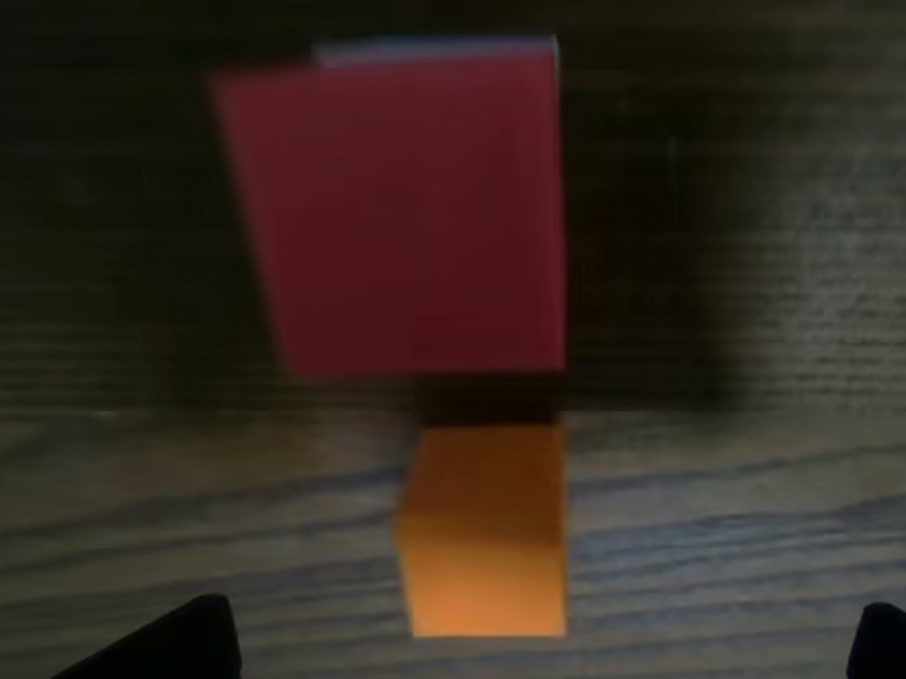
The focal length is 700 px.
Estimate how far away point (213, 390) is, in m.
0.12
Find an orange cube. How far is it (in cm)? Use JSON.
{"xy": [482, 534], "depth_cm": 10.3}
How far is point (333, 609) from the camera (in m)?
0.15
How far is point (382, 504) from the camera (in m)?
0.13
